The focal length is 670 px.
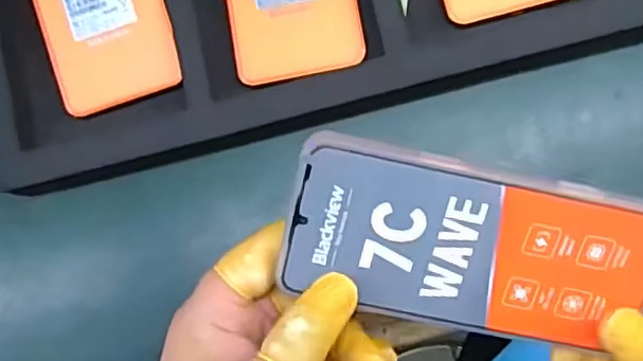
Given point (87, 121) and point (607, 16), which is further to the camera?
point (87, 121)

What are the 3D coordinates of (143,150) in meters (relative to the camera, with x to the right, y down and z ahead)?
(-0.100, -0.017, 0.381)

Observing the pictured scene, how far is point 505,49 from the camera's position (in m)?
0.369

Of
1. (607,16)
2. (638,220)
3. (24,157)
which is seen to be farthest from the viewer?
(24,157)

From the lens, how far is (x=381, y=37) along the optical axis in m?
0.374

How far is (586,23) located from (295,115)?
0.547ft

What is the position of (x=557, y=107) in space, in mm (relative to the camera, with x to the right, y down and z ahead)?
(132, -41, 369)

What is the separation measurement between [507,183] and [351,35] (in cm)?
15.0

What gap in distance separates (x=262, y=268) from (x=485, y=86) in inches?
6.50

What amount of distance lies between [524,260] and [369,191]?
7.6cm

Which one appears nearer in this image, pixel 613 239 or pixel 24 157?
pixel 613 239

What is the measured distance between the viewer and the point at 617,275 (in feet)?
0.952

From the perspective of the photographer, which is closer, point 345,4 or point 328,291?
point 328,291

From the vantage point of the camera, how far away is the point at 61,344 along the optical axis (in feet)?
1.332

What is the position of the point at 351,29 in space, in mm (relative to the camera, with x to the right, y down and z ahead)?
(17, -88, 385)

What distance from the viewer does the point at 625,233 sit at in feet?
0.930

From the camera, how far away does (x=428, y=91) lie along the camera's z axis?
0.372m

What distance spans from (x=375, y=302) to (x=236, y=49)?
177 mm

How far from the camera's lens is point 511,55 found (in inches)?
14.46

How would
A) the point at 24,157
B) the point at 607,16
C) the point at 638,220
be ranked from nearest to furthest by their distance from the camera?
the point at 638,220 → the point at 607,16 → the point at 24,157

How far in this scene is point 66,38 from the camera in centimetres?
40.2

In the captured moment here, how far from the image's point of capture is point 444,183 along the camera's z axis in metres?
0.279
